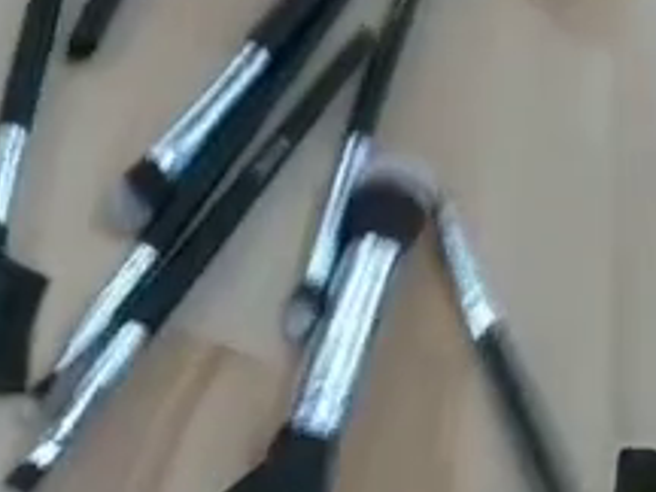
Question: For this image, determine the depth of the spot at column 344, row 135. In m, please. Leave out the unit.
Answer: 0.233

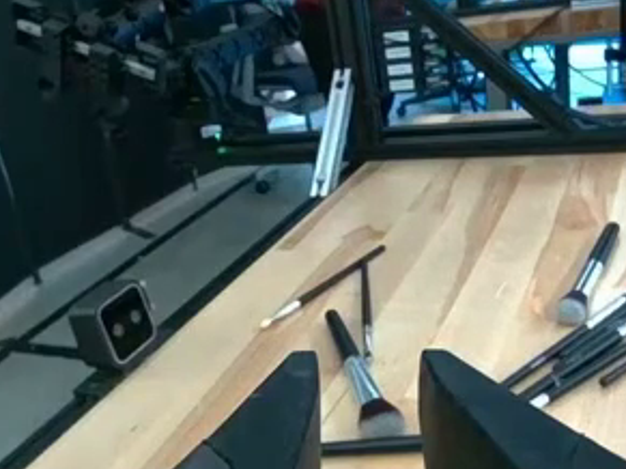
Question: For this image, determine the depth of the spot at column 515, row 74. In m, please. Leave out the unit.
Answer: 0.717

